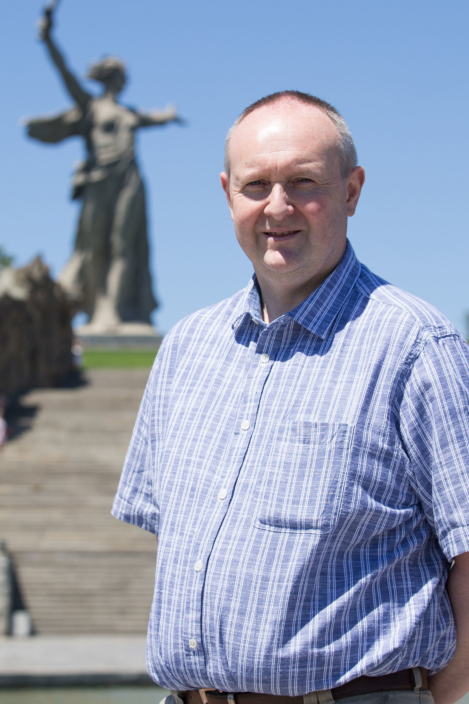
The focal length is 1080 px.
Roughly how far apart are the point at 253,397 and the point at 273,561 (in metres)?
0.35

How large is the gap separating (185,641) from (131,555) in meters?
10.1

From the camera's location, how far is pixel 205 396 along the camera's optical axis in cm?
238

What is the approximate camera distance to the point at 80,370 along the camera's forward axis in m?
26.9

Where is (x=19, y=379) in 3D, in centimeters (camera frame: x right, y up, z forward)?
(-479, -61, 2411)

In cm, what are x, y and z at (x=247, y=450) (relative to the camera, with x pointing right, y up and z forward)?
(3, -20, 221)

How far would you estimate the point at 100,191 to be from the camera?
29968 mm

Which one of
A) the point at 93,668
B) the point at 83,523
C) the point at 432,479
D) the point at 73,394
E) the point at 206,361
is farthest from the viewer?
the point at 73,394

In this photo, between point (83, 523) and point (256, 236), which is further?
point (83, 523)

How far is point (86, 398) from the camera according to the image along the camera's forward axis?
20.6 meters

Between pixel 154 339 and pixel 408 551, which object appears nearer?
pixel 408 551

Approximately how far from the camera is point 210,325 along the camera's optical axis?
255 centimetres

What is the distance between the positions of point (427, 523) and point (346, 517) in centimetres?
20

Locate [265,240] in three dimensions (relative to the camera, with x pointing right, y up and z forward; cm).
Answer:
(7, 24, 234)

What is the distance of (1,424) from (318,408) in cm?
1553

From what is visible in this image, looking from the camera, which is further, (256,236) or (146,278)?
(146,278)

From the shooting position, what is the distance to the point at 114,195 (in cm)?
3007

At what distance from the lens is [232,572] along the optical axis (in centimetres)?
213

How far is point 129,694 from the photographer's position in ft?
28.6

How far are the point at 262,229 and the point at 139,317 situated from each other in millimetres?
28917

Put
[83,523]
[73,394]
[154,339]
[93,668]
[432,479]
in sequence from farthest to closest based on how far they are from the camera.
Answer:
1. [154,339]
2. [73,394]
3. [83,523]
4. [93,668]
5. [432,479]

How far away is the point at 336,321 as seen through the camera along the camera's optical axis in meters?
2.27

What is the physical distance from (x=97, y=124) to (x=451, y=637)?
94.5ft
